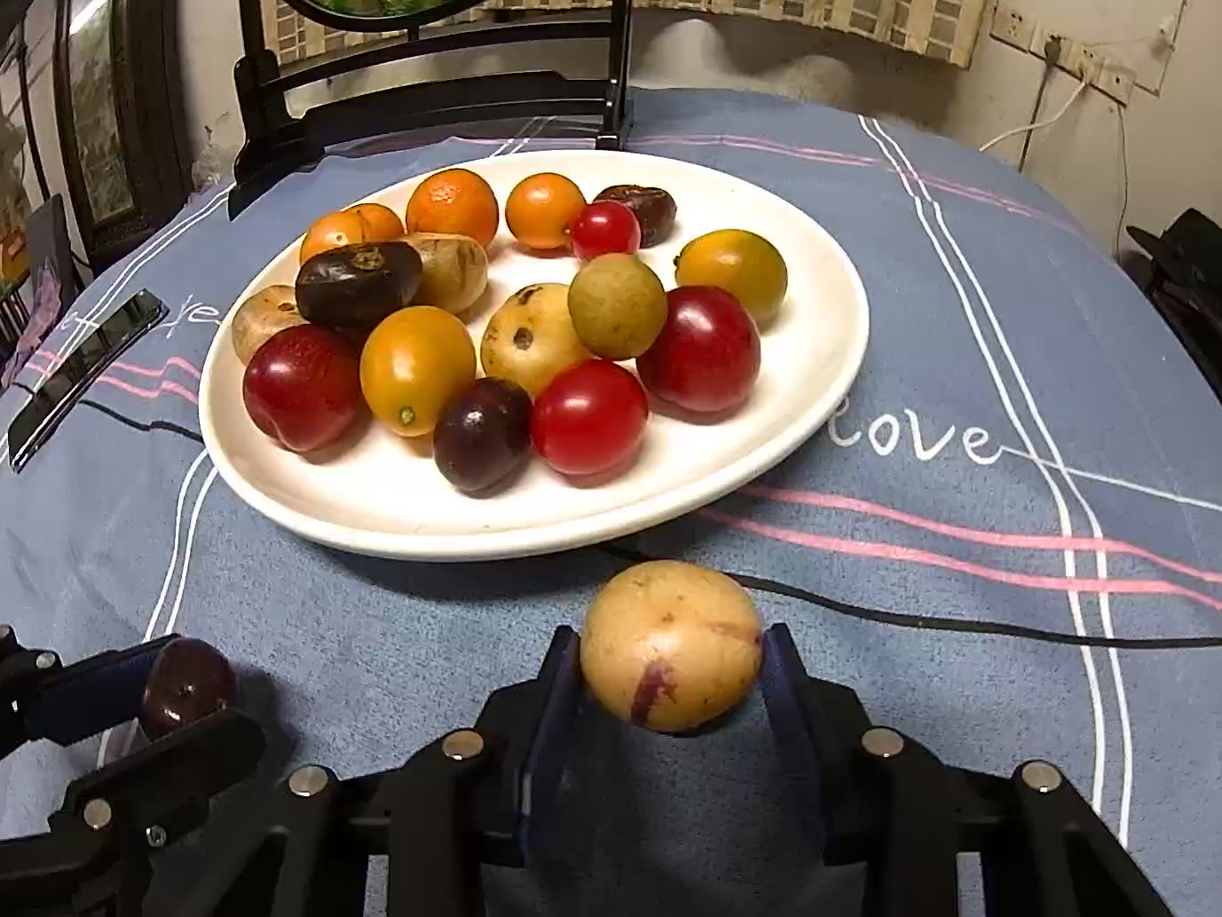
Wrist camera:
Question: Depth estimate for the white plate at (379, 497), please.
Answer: 14.5 cm

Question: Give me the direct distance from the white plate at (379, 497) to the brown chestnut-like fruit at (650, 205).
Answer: 17.4 cm

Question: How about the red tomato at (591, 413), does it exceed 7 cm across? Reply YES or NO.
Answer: NO

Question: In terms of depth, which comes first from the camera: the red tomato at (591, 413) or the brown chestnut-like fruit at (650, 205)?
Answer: the red tomato

